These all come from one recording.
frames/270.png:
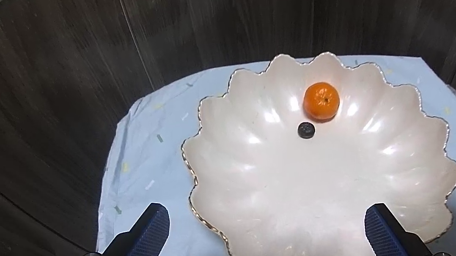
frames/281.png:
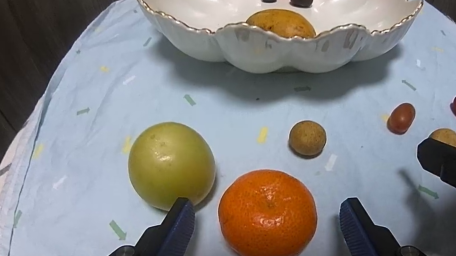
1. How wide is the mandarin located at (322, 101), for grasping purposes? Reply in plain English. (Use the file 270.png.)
Somewhere near 4.7 cm.
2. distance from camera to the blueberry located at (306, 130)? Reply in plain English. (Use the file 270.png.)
Somewhere near 31.6 cm.
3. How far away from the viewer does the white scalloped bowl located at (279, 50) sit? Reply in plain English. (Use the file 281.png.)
That's 15.5 cm.
